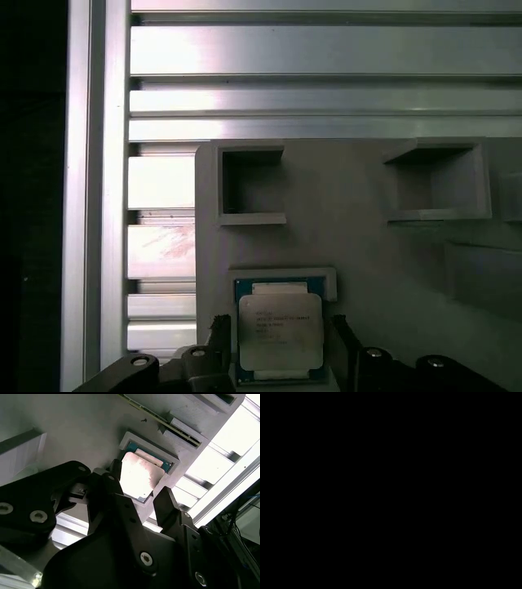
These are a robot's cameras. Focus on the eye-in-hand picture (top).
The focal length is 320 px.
Input: Depth of the cpu at 280,338 from the viewer?
Output: It's 163 mm away.
Input: How far away from the viewer does point 195,141 sit?
Output: I'd estimate 192 mm.
Input: Which of these two is further from the camera: point 42,224, the grey holder block at 366,244?
Output: The farther one is point 42,224.
Input: If I'm looking through this camera, how far away is point 373,324?
Output: Maybe 180 mm.
Input: At what distance from the camera does point 130,173 appear?
Output: Close to 189 mm.
Input: Compute the depth of point 273,365 in camera coordinates.
Output: I'd say 164 mm.
Input: Taking 110 mm as the threshold, is point 123,294 beyond it from the camera?
Output: yes
Input: How far from the camera would you say point 395,193 is?
Output: 184 mm or so.
